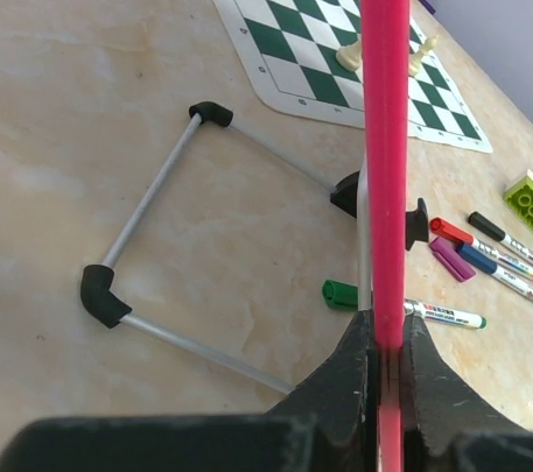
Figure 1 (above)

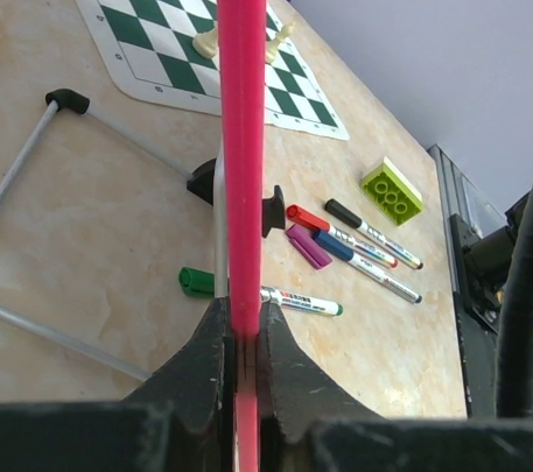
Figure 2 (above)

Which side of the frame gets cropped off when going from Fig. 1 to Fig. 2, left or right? Left
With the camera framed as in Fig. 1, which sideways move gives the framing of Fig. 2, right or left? Right
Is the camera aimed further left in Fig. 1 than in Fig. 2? Yes
